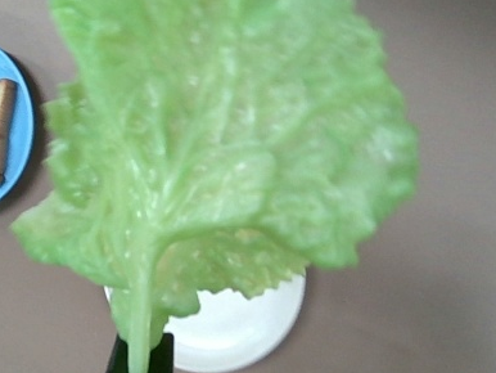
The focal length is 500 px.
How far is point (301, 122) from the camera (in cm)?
12.0
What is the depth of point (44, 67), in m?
0.537
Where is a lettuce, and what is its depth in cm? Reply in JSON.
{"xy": [235, 142], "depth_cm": 12.1}
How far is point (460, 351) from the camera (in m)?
0.441
